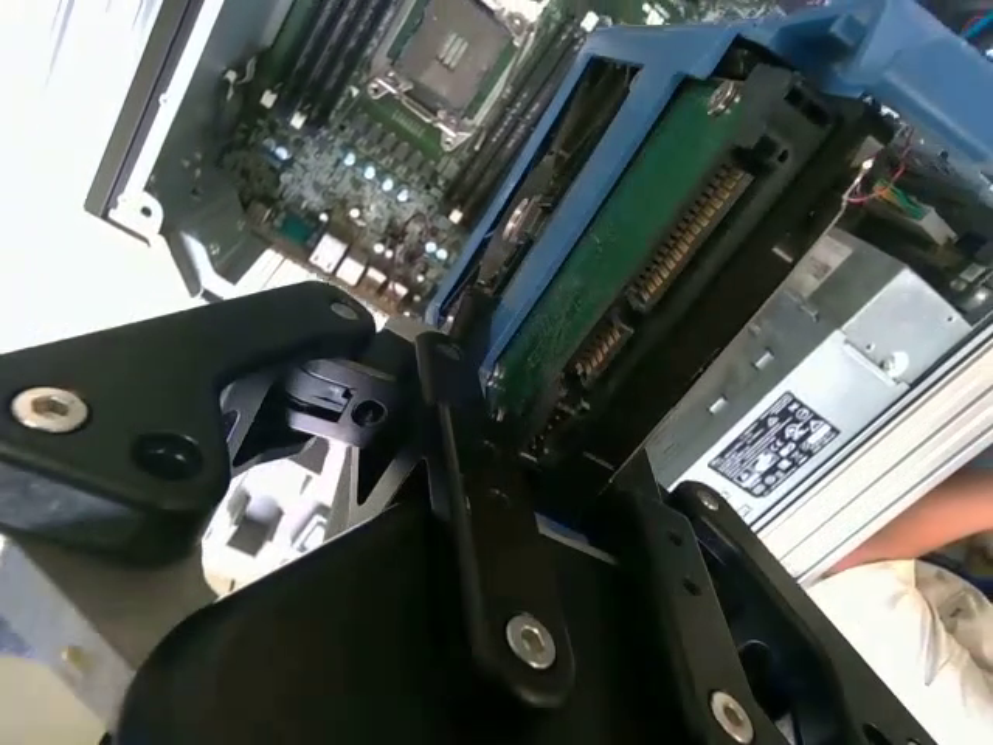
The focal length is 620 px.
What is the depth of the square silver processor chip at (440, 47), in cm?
37.6
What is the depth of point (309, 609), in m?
0.066
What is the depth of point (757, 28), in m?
0.091
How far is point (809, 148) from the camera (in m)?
0.086
